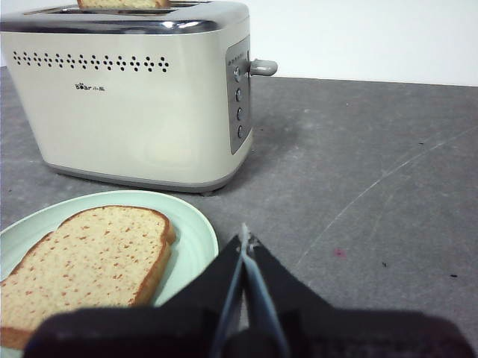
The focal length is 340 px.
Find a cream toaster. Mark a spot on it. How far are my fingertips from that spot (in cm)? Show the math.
Where the fingertips would meet: at (244, 242), depth ≈ 13.4 cm
Cream toaster: at (135, 112), depth ≈ 31.9 cm
Forward = object depth - fingertip depth = 31.9 - 13.4 = 18.5 cm
Right of the fingertips ≈ -10.3 cm
Down from the fingertips ≈ -8.8 cm
Total distance = √(forward² + right² + down²) = √(18.5² + (-10.3)² + (-8.8)²) = 22.9 cm
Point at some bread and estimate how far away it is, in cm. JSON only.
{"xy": [83, 261], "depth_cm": 26.7}
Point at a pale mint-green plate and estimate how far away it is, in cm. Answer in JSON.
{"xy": [196, 232], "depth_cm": 30.7}
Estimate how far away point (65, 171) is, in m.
0.398
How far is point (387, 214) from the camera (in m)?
0.340
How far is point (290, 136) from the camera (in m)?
0.496
